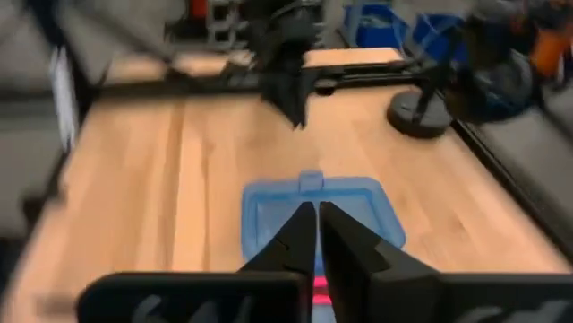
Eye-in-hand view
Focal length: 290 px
**Question:** depth of the spot at [40, 25]
(in millimeters)
**Answer:** 449 mm

**Question:** What depth does the camera see the spot at [294, 218] at? (in millimeters)
**Answer:** 88 mm

**Question:** Guess how far the spot at [500, 220] is from the lens. (in millimeters)
**Answer:** 440 mm

**Question:** Camera-to-spot at [187, 178] range? (in millimeters)
**Answer:** 459 mm

**Question:** how far apart the spot at [506, 143] and the spot at [223, 192]
(in millimeters)
**Answer:** 528 mm

**Question:** If I'm looking through this camera, how far away is the spot at [506, 143]? (in millimeters)
**Answer:** 543 mm

